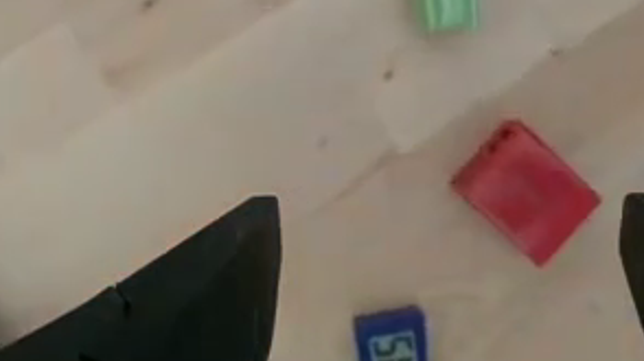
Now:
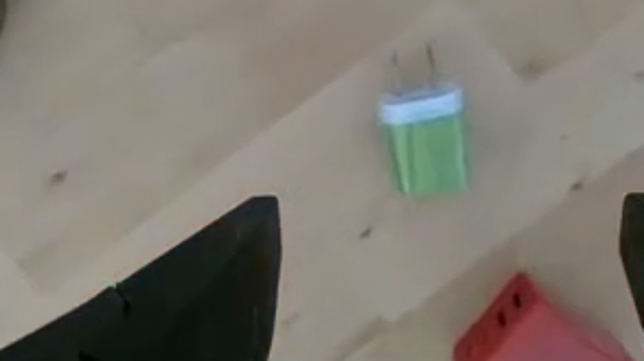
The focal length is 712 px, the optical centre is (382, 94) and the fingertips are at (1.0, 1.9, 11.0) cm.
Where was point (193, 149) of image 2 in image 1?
out of view
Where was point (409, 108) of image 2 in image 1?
out of view
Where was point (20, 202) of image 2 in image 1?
[114, 22]
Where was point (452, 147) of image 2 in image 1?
out of view
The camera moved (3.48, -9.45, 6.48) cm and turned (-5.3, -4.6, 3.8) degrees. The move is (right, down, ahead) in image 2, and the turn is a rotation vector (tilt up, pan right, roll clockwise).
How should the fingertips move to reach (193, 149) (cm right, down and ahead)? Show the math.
Same point in image 1: out of view, so can't triangulate
Depth ≈ 26.0 cm
Right of the camera = (x - centre x) * depth / focal length = (193 - 382) * 26.0 / 712 = -6.9 cm
Down from the camera = (y - centre y) * depth / focal length = (149 - 94) * 26.0 / 712 = 2.0 cm
From the fingertips = (right, down, depth) - fingertips = (-6.9, 2.0, 26.0) - (1.0, 1.9, 11.0) = (-7.9, 0.1, 15.0) cm
Between the fingers? no
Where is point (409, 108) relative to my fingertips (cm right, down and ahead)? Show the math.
Same point in image 1: out of view, so can't triangulate
Depth ≈ 23.7 cm
Right of the camera = (x - centre x) * depth / focal length = (409 - 382) * 23.7 / 712 = 0.9 cm
Down from the camera = (y - centre y) * depth / focal length = (108 - 94) * 23.7 / 712 = 0.5 cm
From the fingertips = (right, down, depth) - fingertips = (0.9, 0.5, 23.7) - (1.0, 1.9, 11.0) = (-0.1, -1.4, 12.7) cm
Between the fingers? no
